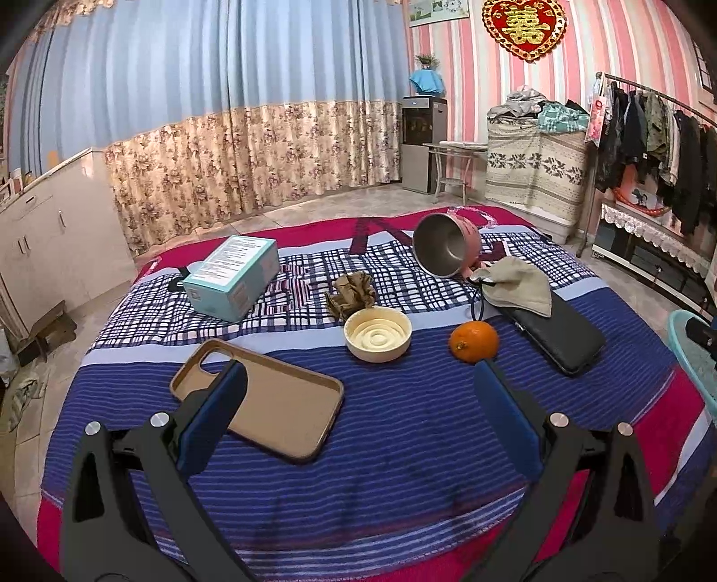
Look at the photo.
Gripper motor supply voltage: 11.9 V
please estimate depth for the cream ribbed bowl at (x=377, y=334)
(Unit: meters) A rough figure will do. 0.25
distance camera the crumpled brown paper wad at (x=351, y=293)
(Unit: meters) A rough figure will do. 0.28
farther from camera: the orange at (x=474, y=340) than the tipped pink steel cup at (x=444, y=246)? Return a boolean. false
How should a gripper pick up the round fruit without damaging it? Close the jaws gently around its sides and lift with light, even pressure so it isn't squashed.
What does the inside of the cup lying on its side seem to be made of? It seems to be made of metal, probably stainless steel.
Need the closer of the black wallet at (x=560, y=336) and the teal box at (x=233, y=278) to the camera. black wallet
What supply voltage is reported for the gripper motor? 11.9 V
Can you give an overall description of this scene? Various small household items are spread out on a striped and checked cover in a home interior, with two dark gripper fingers reaching in from the bottom. Behind them are long blue and floral curtains, a pink striped wall with a red heart decoration, and a rack of hanging clothes.
